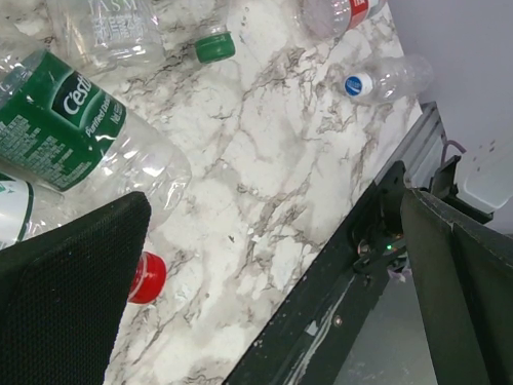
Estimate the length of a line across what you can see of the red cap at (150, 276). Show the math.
Real size ≈ 3.0 cm
Edges: (142, 303), (157, 255)
Size in the image = √((157 − 142)² + (303 − 255)²) = 50 px
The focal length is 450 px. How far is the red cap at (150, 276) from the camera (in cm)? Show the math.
Distance from the camera = focal length × real size / size in the image = 450 × 3.0 / 50 = 27.0 cm
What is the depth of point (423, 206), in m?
0.13
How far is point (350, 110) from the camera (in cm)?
60.3
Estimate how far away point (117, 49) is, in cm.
26.4
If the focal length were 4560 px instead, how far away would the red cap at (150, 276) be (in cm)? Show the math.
Distance from the camera = focal length × real size / size in the image = 4560 × 3.0 / 50 = 273.6 cm
